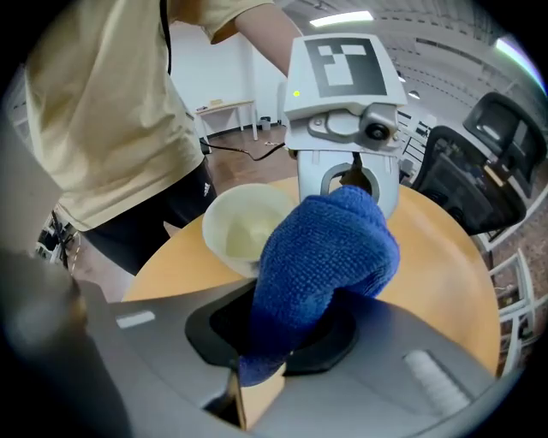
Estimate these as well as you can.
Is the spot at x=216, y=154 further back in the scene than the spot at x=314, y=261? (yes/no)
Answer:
Yes
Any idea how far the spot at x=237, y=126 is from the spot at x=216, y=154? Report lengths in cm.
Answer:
122.1
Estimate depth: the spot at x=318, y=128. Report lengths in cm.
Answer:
9.0
